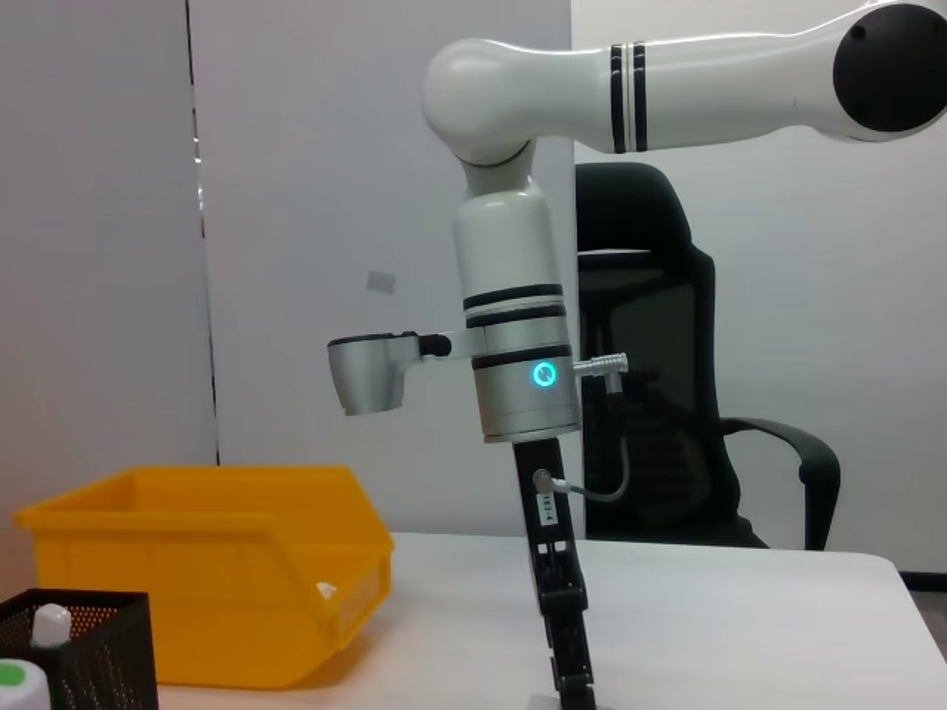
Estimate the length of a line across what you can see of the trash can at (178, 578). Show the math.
True size ≈ 23.8 cm
Edges: (39, 578), (391, 578)
Apparent size = 391 - 39 = 352 px
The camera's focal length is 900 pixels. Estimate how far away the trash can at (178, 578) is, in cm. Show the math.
Depth = focal length × true size / apparent size = 900 × 23.8 / 352 = 60.9 cm
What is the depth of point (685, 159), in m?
2.571
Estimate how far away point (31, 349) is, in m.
0.692
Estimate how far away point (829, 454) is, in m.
1.558
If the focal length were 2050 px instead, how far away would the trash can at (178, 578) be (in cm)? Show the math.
Depth = focal length × true size / apparent size = 2050 × 23.8 / 352 = 138.6 cm
